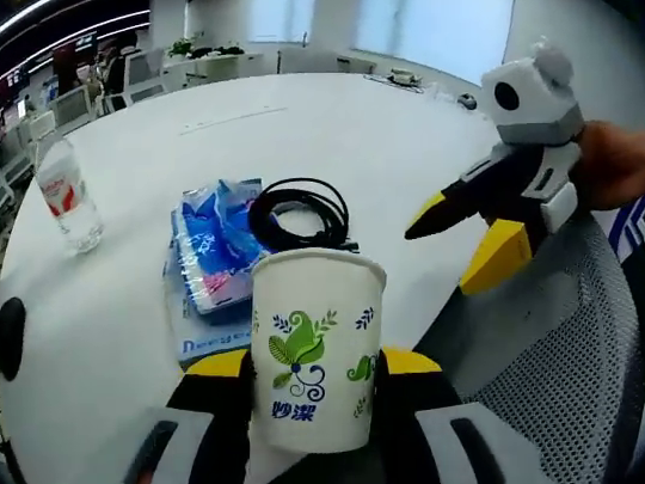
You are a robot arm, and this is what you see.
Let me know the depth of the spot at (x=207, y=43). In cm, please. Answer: 358.9cm
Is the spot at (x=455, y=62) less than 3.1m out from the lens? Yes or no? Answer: yes
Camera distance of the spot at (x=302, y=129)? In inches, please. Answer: 19.6in
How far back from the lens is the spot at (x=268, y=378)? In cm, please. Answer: 8.7cm
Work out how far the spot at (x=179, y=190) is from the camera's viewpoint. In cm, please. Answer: 30.8cm
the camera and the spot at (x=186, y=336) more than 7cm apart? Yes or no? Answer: yes
